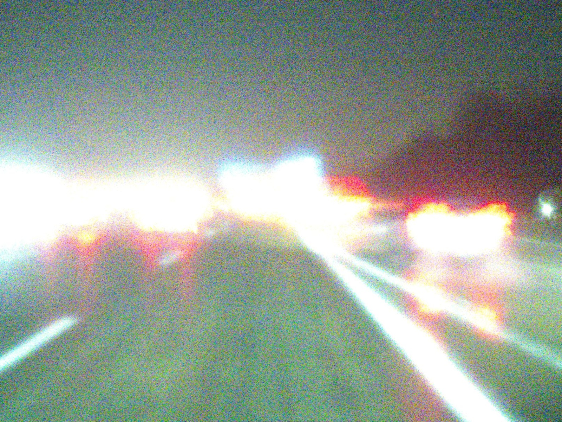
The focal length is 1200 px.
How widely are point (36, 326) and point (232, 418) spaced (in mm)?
5768

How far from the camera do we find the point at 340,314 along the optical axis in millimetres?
14617

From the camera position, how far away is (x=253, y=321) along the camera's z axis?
1374 cm

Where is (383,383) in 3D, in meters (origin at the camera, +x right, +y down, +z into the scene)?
(0.79, 1.32, 9.30)

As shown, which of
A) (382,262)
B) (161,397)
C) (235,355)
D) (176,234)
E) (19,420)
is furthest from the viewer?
(176,234)

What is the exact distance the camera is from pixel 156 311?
14880 mm

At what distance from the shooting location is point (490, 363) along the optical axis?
1035 cm

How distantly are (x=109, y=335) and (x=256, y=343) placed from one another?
1703mm

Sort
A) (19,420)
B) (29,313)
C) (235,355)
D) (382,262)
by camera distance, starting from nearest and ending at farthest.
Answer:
(19,420)
(235,355)
(29,313)
(382,262)

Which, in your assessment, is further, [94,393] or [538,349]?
[538,349]

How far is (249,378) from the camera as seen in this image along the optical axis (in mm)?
9580

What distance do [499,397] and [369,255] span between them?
1895cm

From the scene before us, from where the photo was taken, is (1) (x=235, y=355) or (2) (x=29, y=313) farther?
(2) (x=29, y=313)

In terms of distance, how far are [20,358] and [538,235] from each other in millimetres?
14814

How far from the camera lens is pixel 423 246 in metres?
24.2

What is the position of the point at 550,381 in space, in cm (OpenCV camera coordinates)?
(215, 135, 962)

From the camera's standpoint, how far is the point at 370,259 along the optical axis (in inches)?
1034

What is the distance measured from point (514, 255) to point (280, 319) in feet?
35.5

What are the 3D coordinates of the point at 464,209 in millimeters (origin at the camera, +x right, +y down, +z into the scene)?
(3661, -33, 23971)

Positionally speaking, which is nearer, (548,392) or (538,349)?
(548,392)

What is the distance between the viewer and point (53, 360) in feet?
34.9

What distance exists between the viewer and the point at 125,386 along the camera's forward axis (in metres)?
9.41

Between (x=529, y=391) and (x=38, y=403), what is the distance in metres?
3.65
